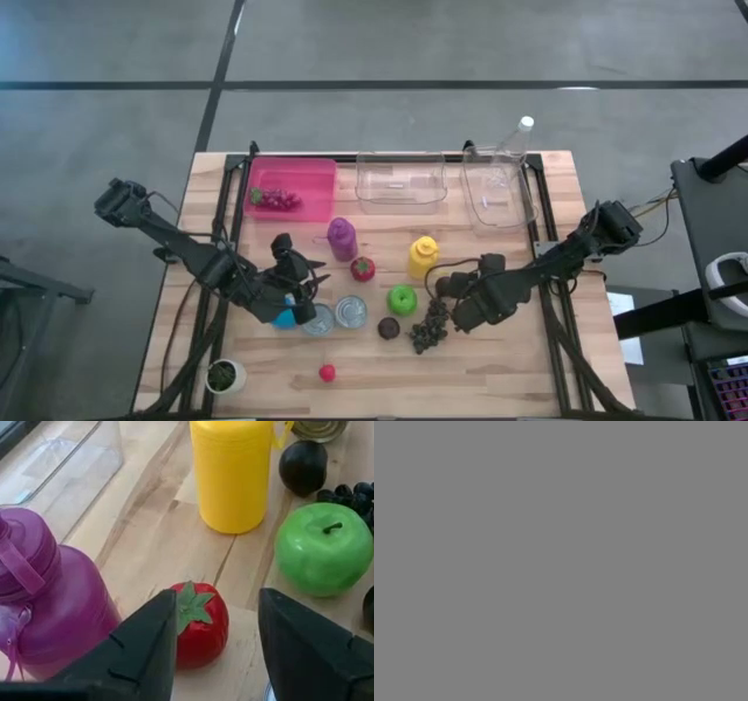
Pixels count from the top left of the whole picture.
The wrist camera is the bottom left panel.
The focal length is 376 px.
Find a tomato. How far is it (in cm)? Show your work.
Position in the image: (197, 625)
Edges: (198, 583), (204, 666)
Apparent size = √((204 - 198)² + (666 - 583)²) = 83 px
True size ≈ 6.3 cm
Depth = focal length × true size / apparent size = 376 × 6.3 / 83 = 28.5 cm
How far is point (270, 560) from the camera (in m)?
0.38
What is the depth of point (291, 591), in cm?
35.2
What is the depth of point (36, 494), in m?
0.48
